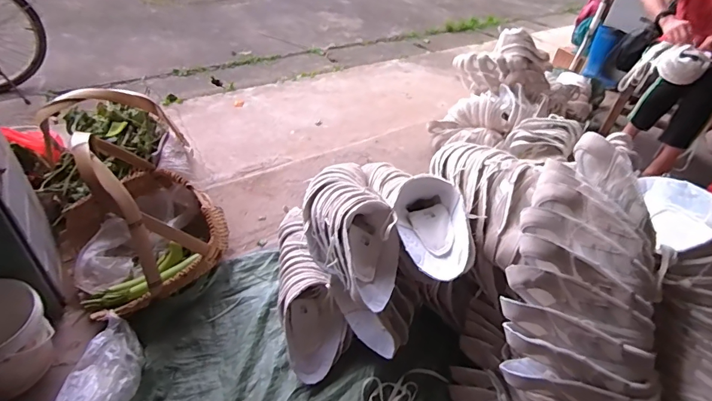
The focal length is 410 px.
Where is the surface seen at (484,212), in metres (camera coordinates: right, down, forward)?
(0.272, 0.025, 0.867)

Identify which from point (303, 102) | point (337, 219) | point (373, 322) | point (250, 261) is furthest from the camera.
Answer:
point (303, 102)

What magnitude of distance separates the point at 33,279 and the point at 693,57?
7.220ft

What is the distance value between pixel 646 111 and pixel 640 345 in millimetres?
1525

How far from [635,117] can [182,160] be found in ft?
6.047

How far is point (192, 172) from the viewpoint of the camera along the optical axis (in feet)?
4.182

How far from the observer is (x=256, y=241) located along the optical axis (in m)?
1.300

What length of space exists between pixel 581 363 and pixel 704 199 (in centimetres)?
39.6

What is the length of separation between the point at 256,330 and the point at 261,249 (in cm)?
28.3

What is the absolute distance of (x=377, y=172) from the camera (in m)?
1.076

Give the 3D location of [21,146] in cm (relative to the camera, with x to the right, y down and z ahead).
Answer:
(-97.9, -15.7, 120.2)

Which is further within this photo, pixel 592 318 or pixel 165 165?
pixel 165 165

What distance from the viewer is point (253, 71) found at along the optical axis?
2571mm

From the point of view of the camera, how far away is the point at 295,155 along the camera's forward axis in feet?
5.822

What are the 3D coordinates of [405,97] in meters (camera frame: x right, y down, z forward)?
(0.290, -0.599, 2.385)

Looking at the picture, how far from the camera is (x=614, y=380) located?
597mm

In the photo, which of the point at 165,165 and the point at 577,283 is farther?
the point at 165,165

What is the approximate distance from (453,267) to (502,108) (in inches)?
42.27

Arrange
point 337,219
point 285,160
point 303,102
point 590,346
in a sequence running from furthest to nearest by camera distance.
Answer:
1. point 303,102
2. point 285,160
3. point 337,219
4. point 590,346

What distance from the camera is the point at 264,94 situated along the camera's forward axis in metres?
2.217

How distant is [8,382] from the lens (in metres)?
0.833

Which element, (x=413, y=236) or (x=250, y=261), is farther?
(x=250, y=261)

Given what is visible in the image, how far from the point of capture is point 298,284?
989mm
